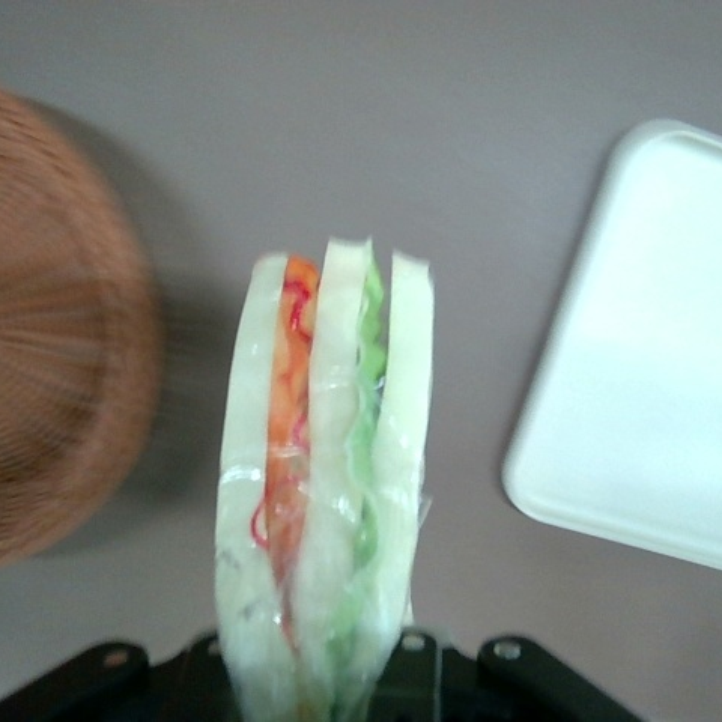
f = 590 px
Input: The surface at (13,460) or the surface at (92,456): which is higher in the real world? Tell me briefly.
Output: The surface at (92,456) is higher.
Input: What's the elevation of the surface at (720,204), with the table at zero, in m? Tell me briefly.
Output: It's 0.000 m up.
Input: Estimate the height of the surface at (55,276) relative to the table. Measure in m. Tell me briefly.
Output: It's 0.018 m up.
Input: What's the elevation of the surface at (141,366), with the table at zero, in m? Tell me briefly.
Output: Its height is 0.032 m.
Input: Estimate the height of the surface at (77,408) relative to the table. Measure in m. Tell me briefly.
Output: It's 0.024 m up.
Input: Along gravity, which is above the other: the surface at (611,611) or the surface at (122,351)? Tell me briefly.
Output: The surface at (122,351) is higher.
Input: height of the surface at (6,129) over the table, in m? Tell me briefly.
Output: Its height is 0.034 m.
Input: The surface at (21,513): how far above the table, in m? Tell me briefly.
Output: Its height is 0.048 m.
